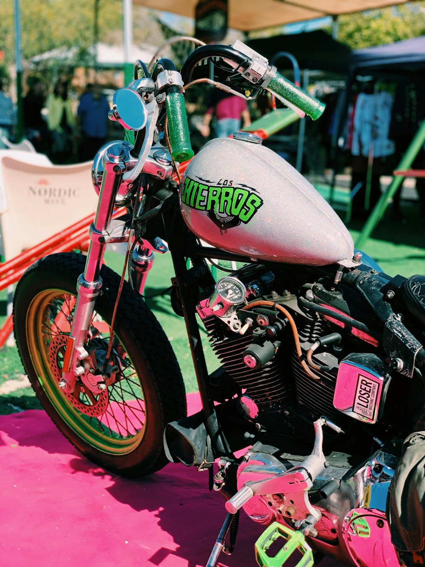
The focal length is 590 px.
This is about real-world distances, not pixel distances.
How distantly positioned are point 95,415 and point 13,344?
1717mm

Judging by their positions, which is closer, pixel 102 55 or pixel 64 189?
pixel 64 189

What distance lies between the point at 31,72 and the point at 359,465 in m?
24.6

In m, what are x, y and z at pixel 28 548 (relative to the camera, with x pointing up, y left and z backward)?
(-0.88, 0.61, -1.98)

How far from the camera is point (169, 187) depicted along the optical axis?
199 centimetres

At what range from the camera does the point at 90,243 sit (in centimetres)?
205

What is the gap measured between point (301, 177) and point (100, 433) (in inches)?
55.2

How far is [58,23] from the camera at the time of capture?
33562 mm

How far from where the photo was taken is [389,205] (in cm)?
1078

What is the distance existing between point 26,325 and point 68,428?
1.55 ft

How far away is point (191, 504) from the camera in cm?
227

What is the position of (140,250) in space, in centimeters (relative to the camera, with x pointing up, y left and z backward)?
(13, 28, -230)

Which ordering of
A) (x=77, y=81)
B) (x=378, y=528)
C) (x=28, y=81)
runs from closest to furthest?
(x=378, y=528)
(x=28, y=81)
(x=77, y=81)

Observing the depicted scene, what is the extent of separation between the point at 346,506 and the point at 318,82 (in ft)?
60.3

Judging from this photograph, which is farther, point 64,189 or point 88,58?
point 88,58

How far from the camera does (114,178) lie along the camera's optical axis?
1.91m

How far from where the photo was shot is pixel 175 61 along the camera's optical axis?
13523 millimetres

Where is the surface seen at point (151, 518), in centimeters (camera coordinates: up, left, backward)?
(-85, 22, -216)

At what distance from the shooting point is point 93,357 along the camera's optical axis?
226 cm

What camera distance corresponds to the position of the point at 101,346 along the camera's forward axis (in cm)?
232

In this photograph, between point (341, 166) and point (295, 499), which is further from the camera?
point (341, 166)

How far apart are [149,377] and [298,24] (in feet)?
52.6

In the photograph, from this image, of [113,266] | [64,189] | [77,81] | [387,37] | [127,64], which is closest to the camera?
[64,189]
